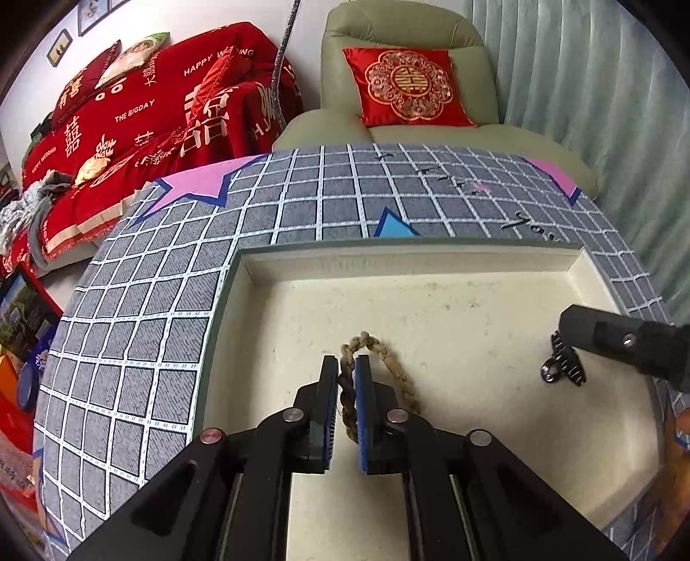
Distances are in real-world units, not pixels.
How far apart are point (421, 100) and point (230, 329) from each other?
3.067 ft

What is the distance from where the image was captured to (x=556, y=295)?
0.579 ft

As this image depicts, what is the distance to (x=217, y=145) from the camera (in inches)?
24.82

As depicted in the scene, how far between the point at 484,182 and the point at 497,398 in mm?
274

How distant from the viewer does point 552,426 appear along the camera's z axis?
0.115 m

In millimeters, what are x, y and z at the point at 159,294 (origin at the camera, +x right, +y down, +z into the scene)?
(-166, -1, 192)

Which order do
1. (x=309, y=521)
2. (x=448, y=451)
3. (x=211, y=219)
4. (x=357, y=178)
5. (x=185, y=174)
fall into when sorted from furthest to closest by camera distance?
(x=185, y=174)
(x=357, y=178)
(x=211, y=219)
(x=309, y=521)
(x=448, y=451)

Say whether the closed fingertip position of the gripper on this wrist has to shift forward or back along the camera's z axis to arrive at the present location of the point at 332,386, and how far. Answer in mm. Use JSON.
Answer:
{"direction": "back", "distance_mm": 33}

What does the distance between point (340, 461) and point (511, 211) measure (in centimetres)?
29.4

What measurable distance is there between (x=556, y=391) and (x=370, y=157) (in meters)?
0.335

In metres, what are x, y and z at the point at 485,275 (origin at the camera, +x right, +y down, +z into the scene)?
(0.108, -0.015, 0.189)

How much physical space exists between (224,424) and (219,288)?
11.0 cm

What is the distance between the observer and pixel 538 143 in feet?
2.020

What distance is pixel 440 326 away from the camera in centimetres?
16.4

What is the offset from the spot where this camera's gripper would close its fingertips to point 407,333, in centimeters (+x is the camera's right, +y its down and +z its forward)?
(3.7, -1.1, 3.1)

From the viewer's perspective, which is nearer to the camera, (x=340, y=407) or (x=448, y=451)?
(x=448, y=451)

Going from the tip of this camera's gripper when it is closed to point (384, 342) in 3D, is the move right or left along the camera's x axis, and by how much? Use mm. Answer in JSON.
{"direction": "right", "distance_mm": 22}

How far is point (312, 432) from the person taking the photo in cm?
7.4

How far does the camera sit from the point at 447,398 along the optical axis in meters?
0.135

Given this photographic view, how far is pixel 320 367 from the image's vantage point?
5.91 inches

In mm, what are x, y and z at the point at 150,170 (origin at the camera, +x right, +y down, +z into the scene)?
(-688, -436, 659)

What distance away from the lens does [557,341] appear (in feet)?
0.458

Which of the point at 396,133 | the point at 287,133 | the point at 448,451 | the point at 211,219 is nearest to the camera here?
the point at 448,451

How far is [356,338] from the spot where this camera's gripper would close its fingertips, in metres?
0.031

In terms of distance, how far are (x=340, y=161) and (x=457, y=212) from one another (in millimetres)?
170

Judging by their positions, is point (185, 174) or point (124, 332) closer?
point (124, 332)
